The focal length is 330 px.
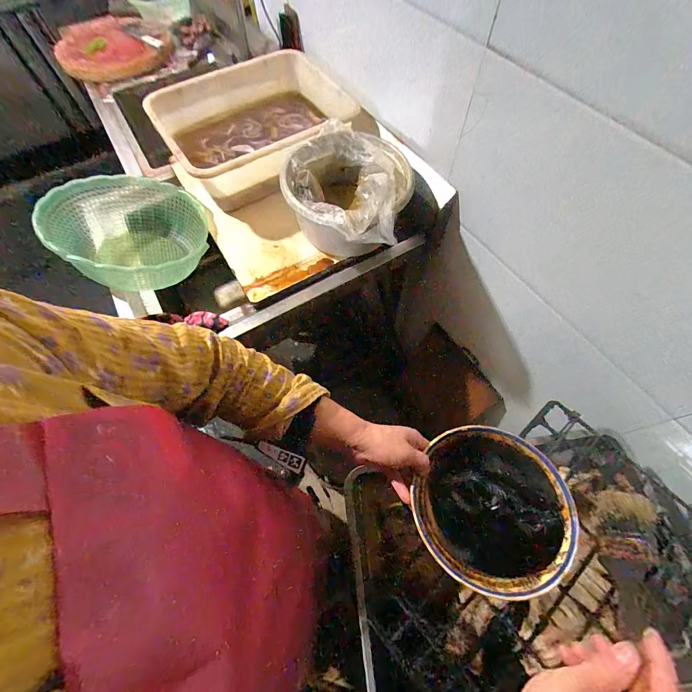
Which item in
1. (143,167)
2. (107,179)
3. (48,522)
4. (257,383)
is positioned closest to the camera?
(48,522)

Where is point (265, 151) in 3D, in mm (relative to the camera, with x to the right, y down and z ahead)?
(-173, -419, 711)

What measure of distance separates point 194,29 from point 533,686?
6.295ft

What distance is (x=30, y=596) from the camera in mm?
131

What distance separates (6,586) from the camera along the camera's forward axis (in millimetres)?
128

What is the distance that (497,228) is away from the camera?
748mm

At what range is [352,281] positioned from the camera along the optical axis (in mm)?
777

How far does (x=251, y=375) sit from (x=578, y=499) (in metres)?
0.514

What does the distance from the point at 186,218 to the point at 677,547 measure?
116.2cm

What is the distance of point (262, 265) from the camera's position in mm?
774

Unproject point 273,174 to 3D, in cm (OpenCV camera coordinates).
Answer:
(-17.1, -40.4, 77.6)

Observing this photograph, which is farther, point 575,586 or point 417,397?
point 417,397

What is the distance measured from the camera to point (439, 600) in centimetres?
48.4

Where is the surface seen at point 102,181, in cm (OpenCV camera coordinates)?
(-57.0, -38.6, 77.3)

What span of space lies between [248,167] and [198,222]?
0.220 m

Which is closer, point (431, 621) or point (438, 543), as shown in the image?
point (438, 543)

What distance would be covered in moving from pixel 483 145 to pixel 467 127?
0.163 feet

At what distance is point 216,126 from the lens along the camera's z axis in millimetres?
905

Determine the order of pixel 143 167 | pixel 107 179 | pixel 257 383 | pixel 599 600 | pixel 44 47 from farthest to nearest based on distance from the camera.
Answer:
pixel 44 47 → pixel 143 167 → pixel 107 179 → pixel 599 600 → pixel 257 383

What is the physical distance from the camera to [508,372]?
2.937ft

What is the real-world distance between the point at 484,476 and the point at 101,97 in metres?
1.562

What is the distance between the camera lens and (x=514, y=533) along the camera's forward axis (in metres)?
0.416

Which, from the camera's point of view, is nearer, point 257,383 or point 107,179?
point 257,383
